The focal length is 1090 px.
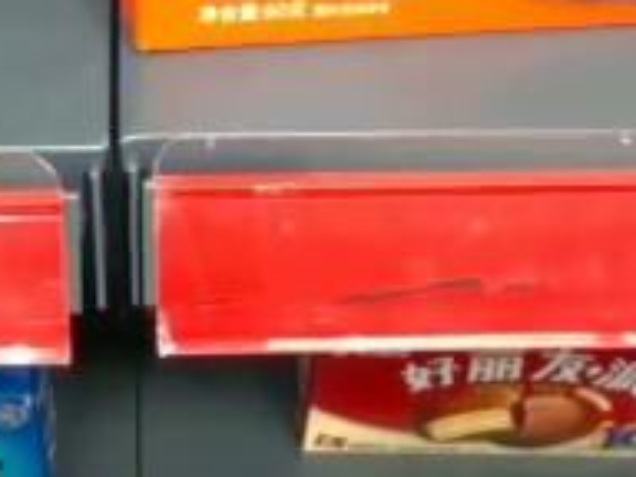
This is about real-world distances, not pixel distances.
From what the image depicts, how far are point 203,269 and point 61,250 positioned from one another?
0.031 metres

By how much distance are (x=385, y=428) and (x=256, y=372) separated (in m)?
0.092

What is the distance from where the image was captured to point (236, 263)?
23.8 cm

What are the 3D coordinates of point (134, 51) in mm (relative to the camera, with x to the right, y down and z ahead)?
(-43, -43, 254)

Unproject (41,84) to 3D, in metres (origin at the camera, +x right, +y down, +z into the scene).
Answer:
(-0.063, -0.035, 0.244)

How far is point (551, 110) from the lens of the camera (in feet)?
0.824

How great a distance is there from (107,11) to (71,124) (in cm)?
4.0

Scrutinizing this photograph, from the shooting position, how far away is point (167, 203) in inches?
9.05

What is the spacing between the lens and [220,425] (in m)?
0.652

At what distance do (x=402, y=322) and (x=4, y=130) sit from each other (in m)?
0.098

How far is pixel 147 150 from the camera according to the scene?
235 mm

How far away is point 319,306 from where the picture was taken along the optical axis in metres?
0.245

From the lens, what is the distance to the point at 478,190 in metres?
0.241

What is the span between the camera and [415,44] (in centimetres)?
26.4

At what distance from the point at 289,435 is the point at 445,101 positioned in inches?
16.99

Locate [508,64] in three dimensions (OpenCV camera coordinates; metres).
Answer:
(0.042, -0.039, 0.261)

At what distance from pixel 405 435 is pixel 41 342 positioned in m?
0.433

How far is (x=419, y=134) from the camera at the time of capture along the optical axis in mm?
242
